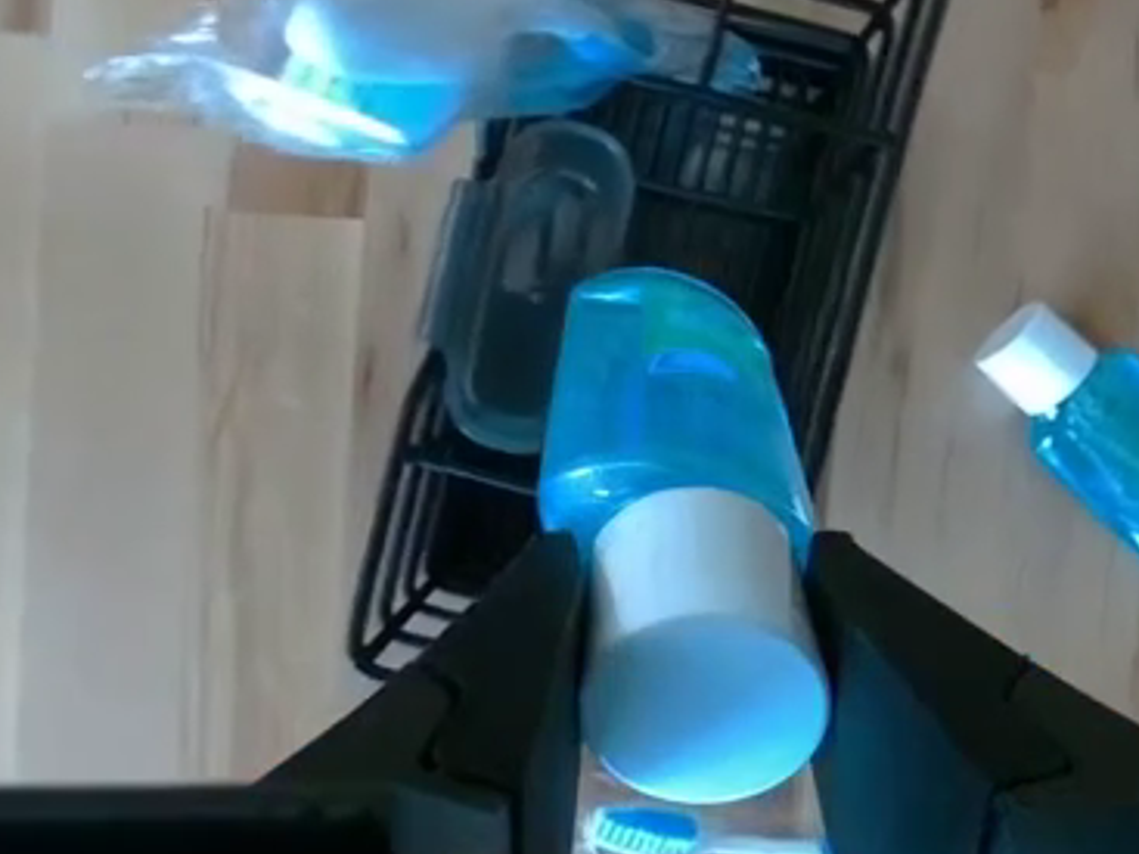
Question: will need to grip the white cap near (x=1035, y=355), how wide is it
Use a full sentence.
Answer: The width across the white cap near (x=1035, y=355) works out to 2.4 cm.

